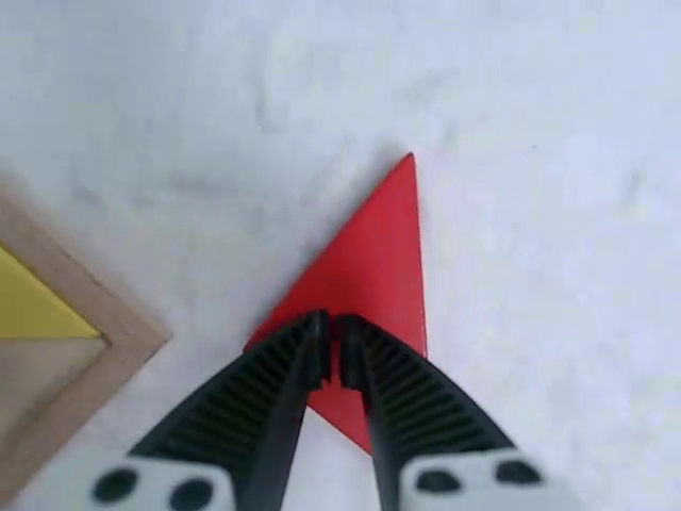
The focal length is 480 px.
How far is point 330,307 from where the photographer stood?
130mm

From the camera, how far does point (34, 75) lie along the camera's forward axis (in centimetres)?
12.4

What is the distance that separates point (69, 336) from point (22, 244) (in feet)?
0.09

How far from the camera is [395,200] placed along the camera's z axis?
0.13 m

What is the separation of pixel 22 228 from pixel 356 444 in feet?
0.35

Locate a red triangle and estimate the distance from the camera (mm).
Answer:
[372, 267], 129 mm

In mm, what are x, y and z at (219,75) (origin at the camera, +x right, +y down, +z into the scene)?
(-29, -44, 124)

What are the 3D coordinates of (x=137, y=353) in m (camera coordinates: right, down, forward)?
(-0.054, 0.029, 0.133)

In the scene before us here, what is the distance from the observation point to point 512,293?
13.1 centimetres

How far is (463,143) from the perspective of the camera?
0.12 metres

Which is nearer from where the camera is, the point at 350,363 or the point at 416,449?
the point at 416,449

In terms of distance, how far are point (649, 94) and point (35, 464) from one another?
19.3 centimetres

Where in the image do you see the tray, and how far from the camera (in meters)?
[97,309], 0.131 meters

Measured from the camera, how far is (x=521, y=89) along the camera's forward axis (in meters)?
0.12

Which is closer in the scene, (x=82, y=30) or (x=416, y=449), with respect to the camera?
(x=416, y=449)

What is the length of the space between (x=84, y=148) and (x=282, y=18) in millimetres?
61

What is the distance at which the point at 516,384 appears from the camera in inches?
5.33

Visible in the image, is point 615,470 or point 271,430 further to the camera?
point 615,470

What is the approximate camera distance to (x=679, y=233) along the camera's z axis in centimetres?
12.9
